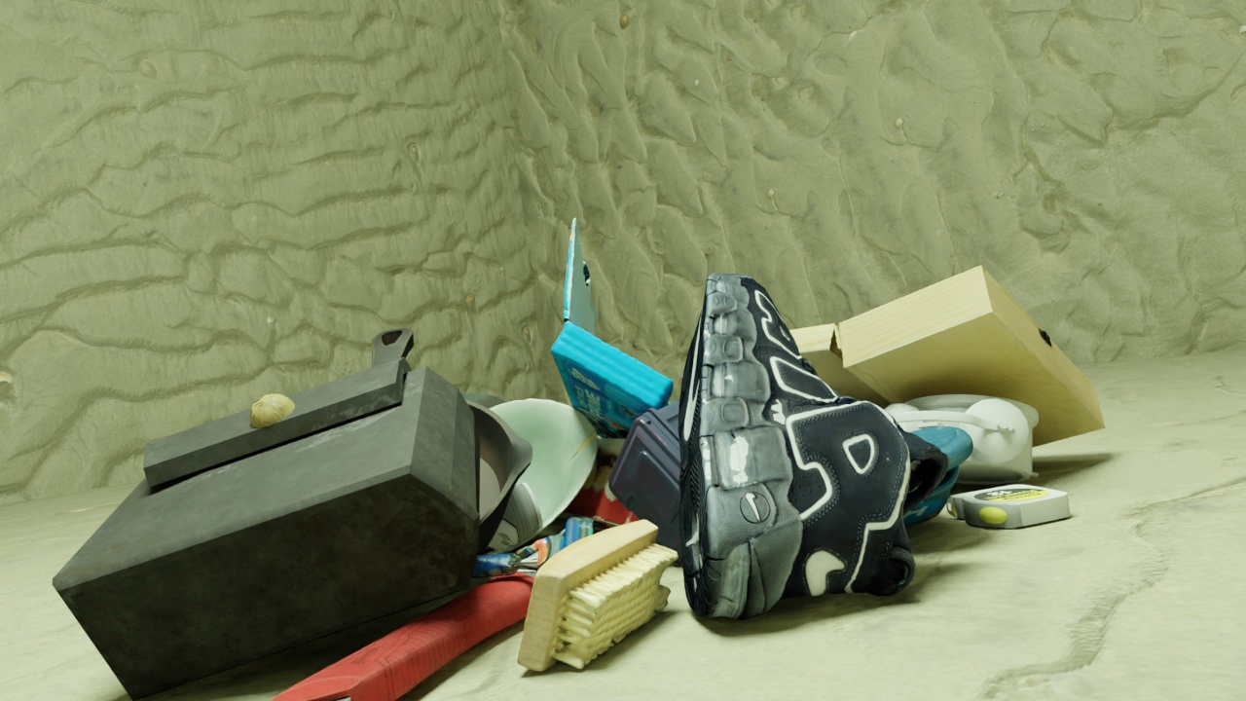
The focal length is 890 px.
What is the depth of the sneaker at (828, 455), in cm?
52.8
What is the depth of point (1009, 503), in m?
0.611
